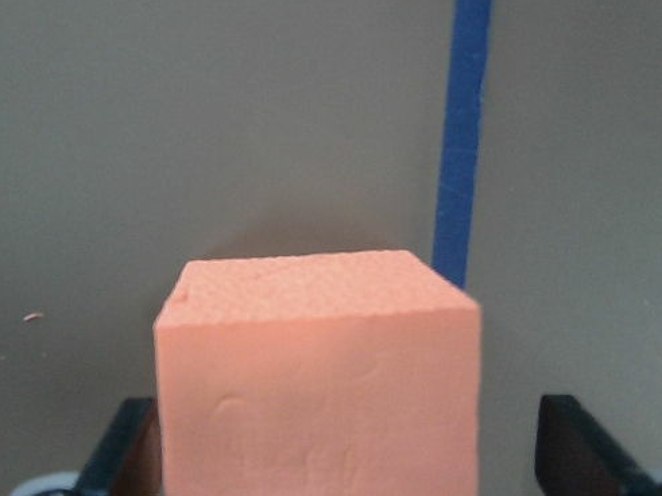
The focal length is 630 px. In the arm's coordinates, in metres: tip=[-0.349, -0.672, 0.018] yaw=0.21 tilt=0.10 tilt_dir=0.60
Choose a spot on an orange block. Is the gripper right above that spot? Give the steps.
Orange block: pixel (318, 375)
Spot straight below the gripper: (346, 414)
Offset right in the picture ≈ -0.012 m
Offset up in the picture ≈ 0.027 m
Picture right, in the arm's axes = (cos(yaw), sin(yaw)) = (cos(0.21), sin(0.21)) = (0.978, 0.208)
Picture up, in the arm's axes = (-sin(yaw), cos(yaw)) = (-0.208, 0.978)
Move = offset right × picture right + offset up × picture up = -0.012 × (0.978, 0.208) + 0.027 × (-0.208, 0.978) = (-0.017, 0.024) m
Goal = tip + move = (-0.349, -0.672) + (-0.017, 0.024) = (-0.366, -0.648) m
Length of the move = √((-0.017)² + 0.024²) = 0.029 m
Lined up (within 0.02 m)? 0.029 ≥ 0.02, so no
